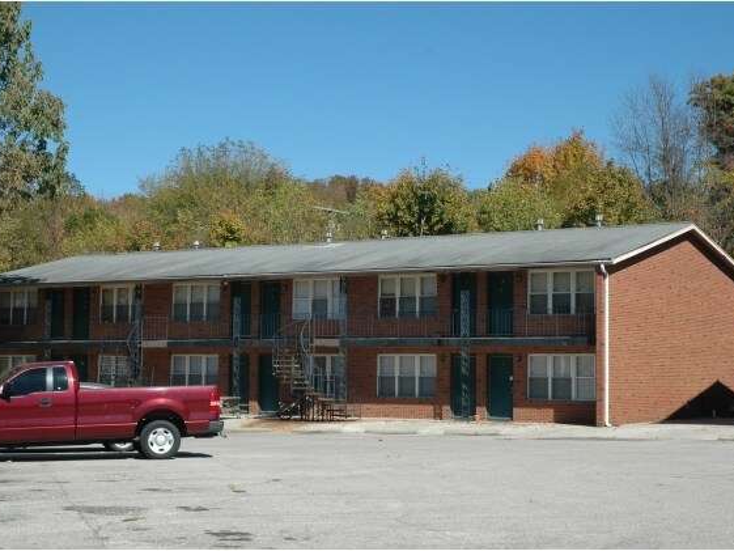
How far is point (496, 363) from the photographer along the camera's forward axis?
42.5 metres

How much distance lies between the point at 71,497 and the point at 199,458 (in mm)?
7704

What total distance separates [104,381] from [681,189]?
32.1 metres

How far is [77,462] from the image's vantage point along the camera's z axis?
24.2m

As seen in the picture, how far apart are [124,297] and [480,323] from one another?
613 inches

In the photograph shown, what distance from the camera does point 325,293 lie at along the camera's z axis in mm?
46204

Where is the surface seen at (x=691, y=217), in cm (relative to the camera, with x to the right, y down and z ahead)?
(1552, -275, 6321)

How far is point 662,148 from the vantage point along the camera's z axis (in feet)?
224

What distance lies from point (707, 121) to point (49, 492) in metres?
65.7

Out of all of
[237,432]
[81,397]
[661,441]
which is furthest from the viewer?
[237,432]

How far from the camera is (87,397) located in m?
24.9

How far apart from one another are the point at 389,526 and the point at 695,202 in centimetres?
5266

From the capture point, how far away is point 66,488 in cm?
1870

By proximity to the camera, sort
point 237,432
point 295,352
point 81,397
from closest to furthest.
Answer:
point 81,397, point 237,432, point 295,352

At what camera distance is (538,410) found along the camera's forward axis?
4132 cm

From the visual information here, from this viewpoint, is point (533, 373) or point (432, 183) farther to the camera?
point (432, 183)

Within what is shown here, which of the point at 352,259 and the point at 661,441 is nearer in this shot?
the point at 661,441

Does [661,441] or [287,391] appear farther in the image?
[287,391]

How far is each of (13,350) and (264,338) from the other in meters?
13.0

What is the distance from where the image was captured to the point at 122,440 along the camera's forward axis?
25.2m

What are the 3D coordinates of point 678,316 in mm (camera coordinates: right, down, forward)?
(10208, 1330, 43323)

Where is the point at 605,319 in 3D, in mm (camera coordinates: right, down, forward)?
(7117, 1330, 39470)

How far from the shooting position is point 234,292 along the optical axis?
48.1 m
